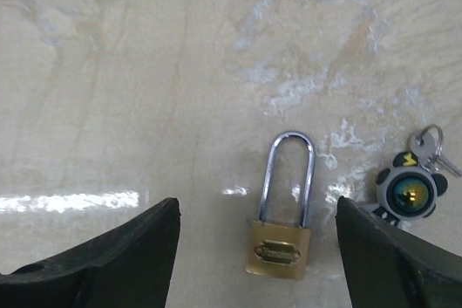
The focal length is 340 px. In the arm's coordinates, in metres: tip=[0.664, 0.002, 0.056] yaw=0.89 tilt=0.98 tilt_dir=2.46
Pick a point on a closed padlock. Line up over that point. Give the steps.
Closed padlock: at (277, 250)
Going straight down, the gripper lands at: (258, 204)
Offset right in the picture ≈ 0.010 m
Offset up in the picture ≈ -0.023 m
Picture right, in the arm's axes = (cos(yaw), sin(yaw)) = (cos(0.89), sin(0.89)) = (0.629, 0.777)
Picture up, in the arm's axes = (-sin(yaw), cos(yaw)) = (-0.777, 0.629)
Move = offset right * picture right + offset up * picture up = 0.010 * (0.629, 0.777) + (-0.023) * (-0.777, 0.629) = (0.024, -0.007) m
New position = tip + move = (0.664, 0.002) + (0.024, -0.007) = (0.688, -0.005) m
Length of the move = sqrt(0.024^2 + (-0.007)^2) = 0.025 m
Already lined up (within 0.02 m)? 0.025 >= 0.02, so no
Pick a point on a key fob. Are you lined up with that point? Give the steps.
Key fob: at (408, 192)
Going straight down, the gripper lands at: (258, 204)
Offset right in the picture ≈ 0.071 m
Offset up in the picture ≈ 0.006 m
Picture right, in the arm's axes = (cos(yaw), sin(yaw)) = (cos(0.89), sin(0.89)) = (0.629, 0.777)
Picture up, in the arm's axes = (-sin(yaw), cos(yaw)) = (-0.777, 0.629)
Move = offset right * picture right + offset up * picture up = 0.071 * (0.629, 0.777) + 0.006 * (-0.777, 0.629) = (0.040, 0.059) m
New position = tip + move = (0.664, 0.002) + (0.040, 0.059) = (0.704, 0.061) m
Length of the move = sqrt(0.040^2 + 0.059^2) = 0.071 m
Lined up (within 0.02 m)? 0.071 >= 0.02, so no
